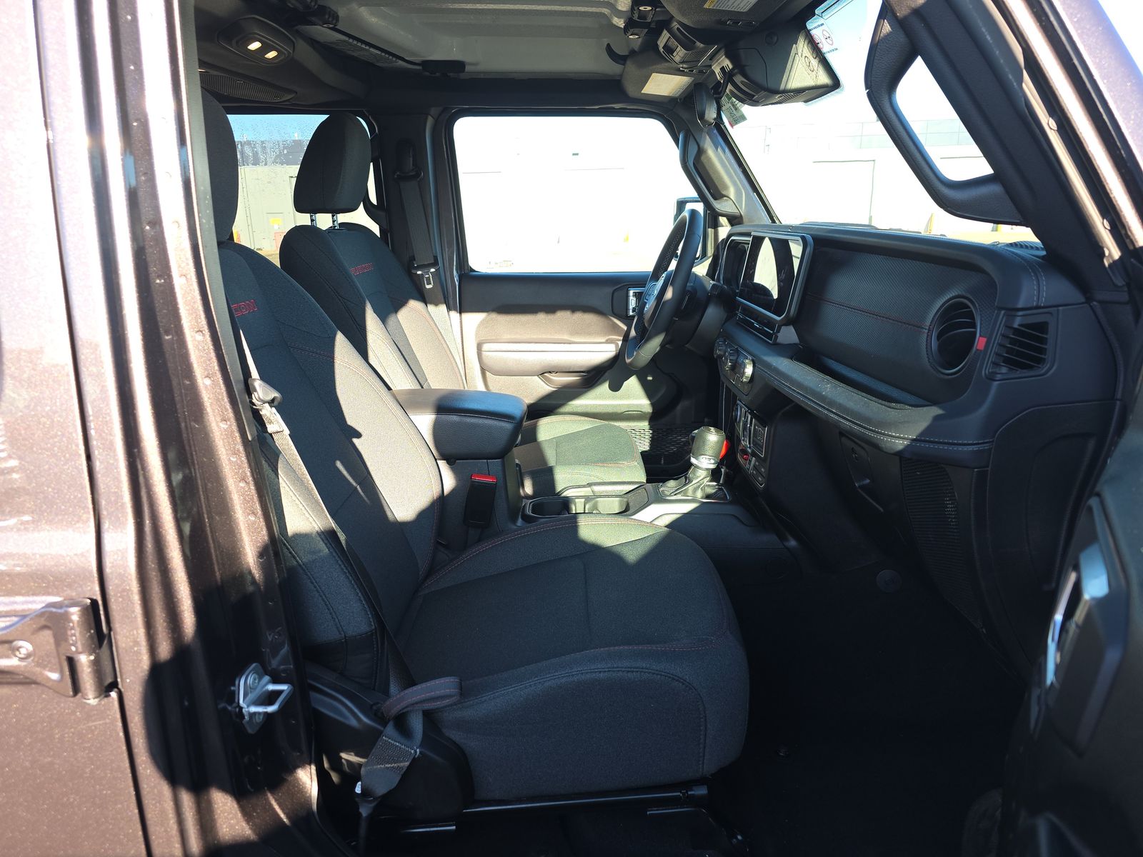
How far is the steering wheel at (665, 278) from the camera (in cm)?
176.2
